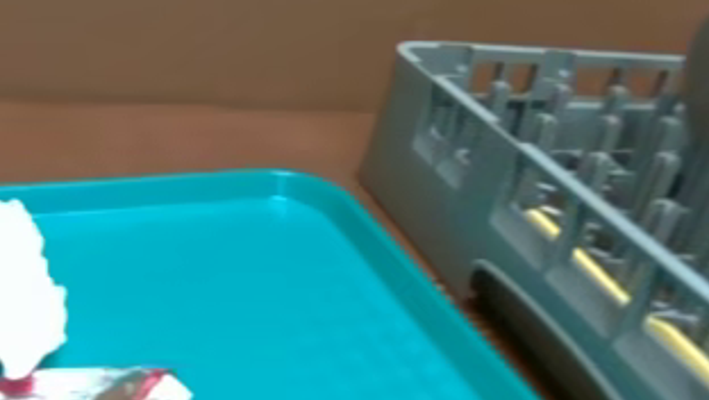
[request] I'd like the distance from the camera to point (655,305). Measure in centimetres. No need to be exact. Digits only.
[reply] 34
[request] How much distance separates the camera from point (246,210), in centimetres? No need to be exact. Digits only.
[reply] 48
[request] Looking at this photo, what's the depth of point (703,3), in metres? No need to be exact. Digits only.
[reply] 0.77
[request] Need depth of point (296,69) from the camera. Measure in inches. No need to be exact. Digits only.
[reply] 25
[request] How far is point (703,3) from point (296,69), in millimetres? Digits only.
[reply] 427
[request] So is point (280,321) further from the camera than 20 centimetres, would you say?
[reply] yes
